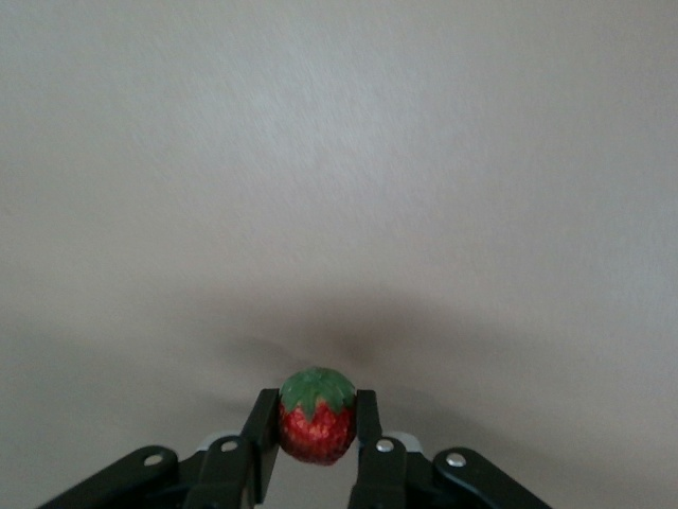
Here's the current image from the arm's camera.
Operator: Depth of the strawberry @ (317, 428) from the viewer? Answer in a sentence.
Robot: The picture puts the strawberry @ (317, 428) at a depth of 134 mm.
Operator: Say whether the spot at pixel (124, 137) is located less than 75 mm from the camera that shot this. Reply YES or NO.
Robot: NO.
Operator: distance the strawberry @ (317, 428) and the spot at pixel (209, 316)
Answer in a sentence.
Robot: The strawberry @ (317, 428) and the spot at pixel (209, 316) are 76 mm apart.
Operator: How far into the scene is the spot at pixel (184, 414), counting from the camera? Answer in a sentence.
Robot: The camera sees the spot at pixel (184, 414) at a depth of 185 mm.
Operator: What depth would a depth sensor at the camera report for the spot at pixel (209, 316)? Answer in a sentence.
Robot: Looking through the camera, the spot at pixel (209, 316) is about 181 mm away.
Operator: i need the depth for the spot at pixel (321, 343)
Answer in a sentence.
Robot: Along the camera's viewing axis, the spot at pixel (321, 343) is 181 mm out.
Operator: i need the depth for the spot at pixel (313, 176)
Answer in a sentence.
Robot: The distance from the camera to the spot at pixel (313, 176) is 175 mm.
